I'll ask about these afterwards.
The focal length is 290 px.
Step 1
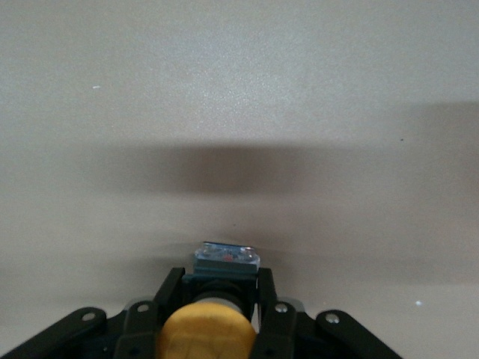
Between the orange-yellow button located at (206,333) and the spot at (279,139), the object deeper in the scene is the spot at (279,139).
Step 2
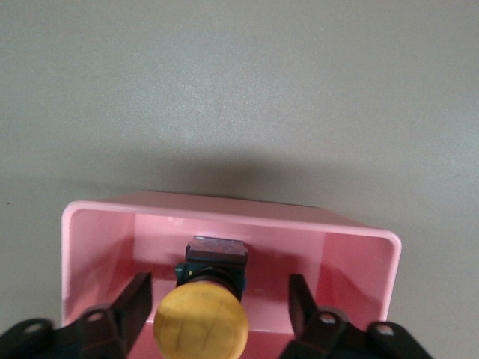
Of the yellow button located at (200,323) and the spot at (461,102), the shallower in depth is the yellow button located at (200,323).
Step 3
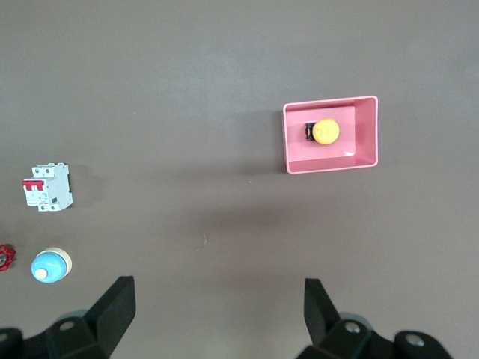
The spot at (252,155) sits 0.519m from the camera.
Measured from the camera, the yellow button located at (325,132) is 0.430m away.
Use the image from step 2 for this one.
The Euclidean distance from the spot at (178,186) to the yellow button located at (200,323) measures 0.096m.
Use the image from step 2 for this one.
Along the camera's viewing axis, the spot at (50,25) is 0.171m out.
